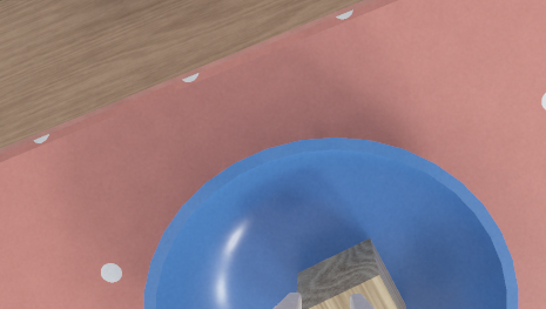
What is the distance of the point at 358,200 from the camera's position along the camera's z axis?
168mm

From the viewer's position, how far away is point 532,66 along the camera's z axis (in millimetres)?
160

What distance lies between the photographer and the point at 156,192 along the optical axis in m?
0.176

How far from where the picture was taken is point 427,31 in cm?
16.0

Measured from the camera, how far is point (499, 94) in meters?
0.163

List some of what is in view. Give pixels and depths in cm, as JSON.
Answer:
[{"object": "cube", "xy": [332, 302], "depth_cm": 15.2}, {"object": "bowl", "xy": [314, 222], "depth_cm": 17.1}]

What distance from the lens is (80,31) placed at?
890mm

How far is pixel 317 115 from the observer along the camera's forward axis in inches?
6.58

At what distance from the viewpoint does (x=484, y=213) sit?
14.6 cm

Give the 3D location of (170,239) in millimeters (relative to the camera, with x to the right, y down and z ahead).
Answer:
(-25, 21, 152)
